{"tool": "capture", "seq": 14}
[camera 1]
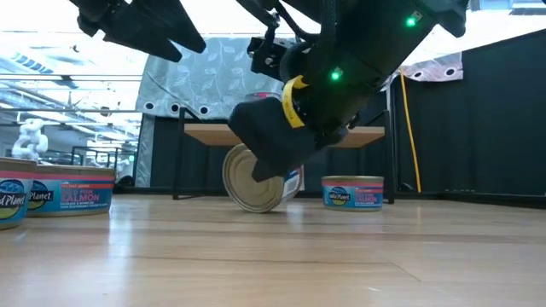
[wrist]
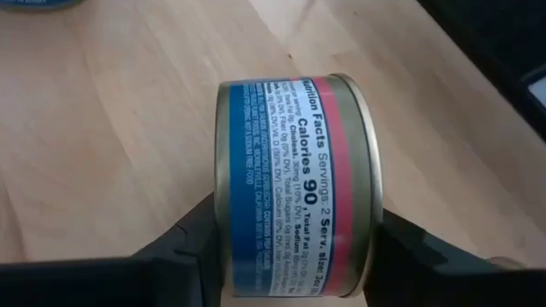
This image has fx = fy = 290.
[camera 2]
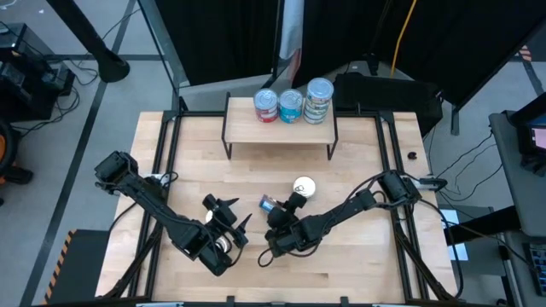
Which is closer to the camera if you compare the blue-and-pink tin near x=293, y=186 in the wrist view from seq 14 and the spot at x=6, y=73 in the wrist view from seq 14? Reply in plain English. I'd say the blue-and-pink tin near x=293, y=186 in the wrist view from seq 14.
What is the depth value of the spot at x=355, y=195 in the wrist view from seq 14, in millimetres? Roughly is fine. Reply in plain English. It's 78 mm away.
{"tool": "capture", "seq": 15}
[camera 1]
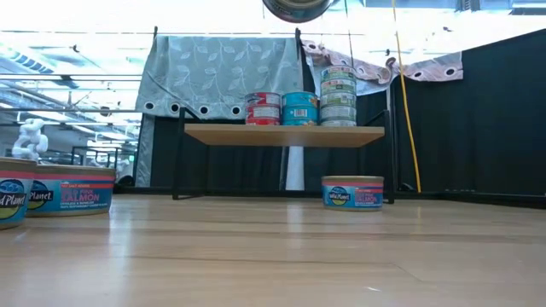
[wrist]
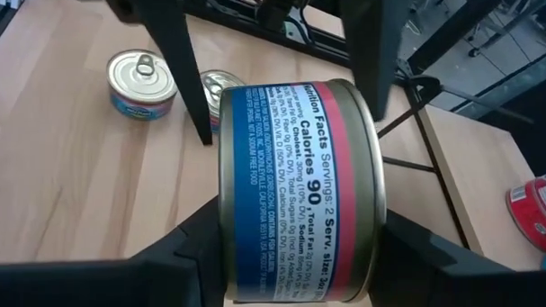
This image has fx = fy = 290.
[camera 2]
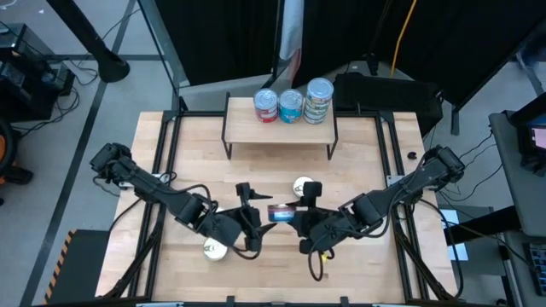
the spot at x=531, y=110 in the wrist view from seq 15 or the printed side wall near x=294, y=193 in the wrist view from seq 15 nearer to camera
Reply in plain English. The printed side wall near x=294, y=193 in the wrist view from seq 15 is closer.
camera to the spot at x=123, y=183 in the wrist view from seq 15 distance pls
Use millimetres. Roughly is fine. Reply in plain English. About 323 mm from the camera.
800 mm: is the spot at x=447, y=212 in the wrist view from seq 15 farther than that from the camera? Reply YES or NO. NO
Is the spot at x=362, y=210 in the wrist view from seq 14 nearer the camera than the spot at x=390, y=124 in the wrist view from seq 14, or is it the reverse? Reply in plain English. Going with the spot at x=362, y=210 in the wrist view from seq 14.
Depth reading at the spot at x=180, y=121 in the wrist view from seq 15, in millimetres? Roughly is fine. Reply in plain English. About 397 mm.
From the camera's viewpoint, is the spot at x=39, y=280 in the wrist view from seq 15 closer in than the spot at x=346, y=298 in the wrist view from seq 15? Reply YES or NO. YES
